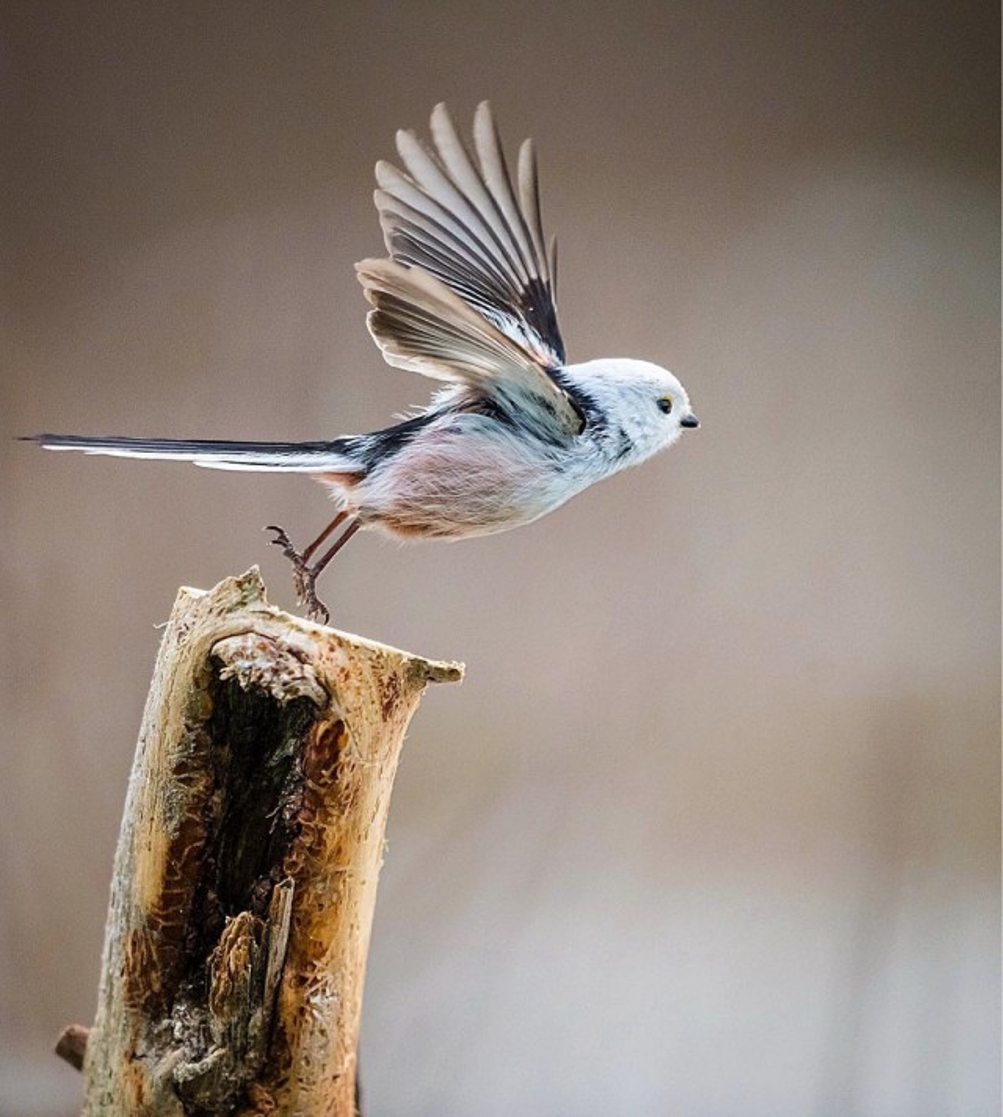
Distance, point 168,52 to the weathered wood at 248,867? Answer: 0.265 m
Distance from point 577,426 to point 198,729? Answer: 0.113 m
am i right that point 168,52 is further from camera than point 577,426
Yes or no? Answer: Yes
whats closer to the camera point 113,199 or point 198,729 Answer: Point 198,729
